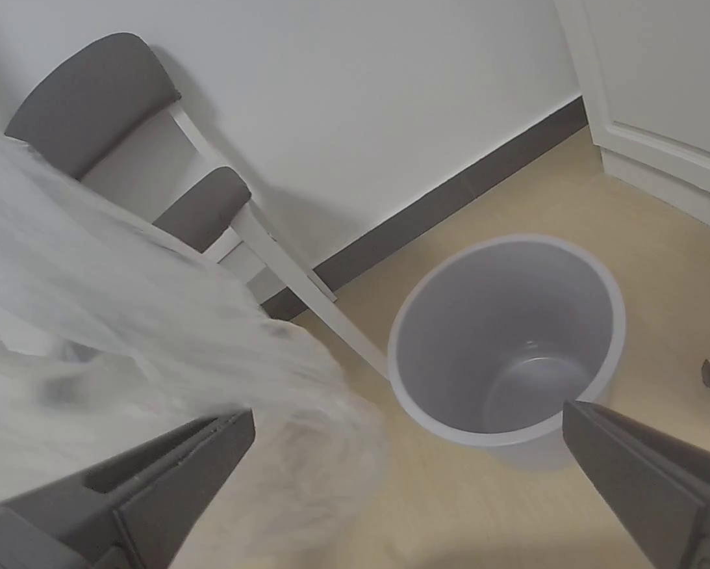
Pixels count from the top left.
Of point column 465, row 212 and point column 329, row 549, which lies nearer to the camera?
point column 329, row 549
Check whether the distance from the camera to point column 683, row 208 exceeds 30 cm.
yes
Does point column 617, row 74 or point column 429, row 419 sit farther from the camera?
point column 617, row 74
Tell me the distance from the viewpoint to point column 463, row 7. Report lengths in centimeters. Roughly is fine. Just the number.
55
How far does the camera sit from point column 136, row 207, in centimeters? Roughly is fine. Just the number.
70
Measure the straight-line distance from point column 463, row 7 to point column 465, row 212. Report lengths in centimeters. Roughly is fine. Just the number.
50
